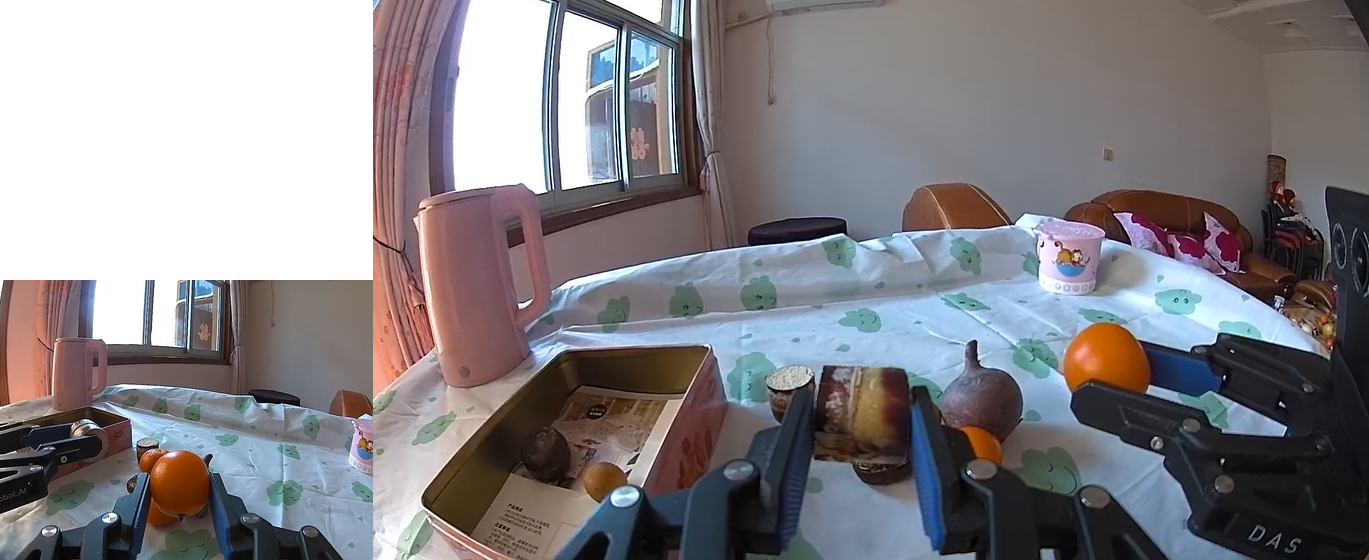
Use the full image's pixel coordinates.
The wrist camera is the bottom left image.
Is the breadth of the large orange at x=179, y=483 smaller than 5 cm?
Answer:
Yep.
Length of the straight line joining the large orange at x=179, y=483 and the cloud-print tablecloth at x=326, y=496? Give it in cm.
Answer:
Roughly 23.5 cm in a straight line.
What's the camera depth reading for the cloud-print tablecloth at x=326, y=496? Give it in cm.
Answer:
Somewhere near 21.2 cm.
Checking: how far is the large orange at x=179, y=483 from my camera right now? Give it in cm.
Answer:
The camera is 10.6 cm from the large orange at x=179, y=483.
